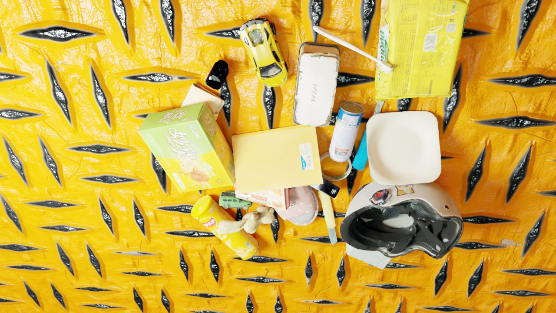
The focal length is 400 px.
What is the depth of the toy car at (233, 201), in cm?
106.3
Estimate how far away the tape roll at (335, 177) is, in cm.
98.9
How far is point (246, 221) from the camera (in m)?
1.030
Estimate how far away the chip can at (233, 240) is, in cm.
111.1
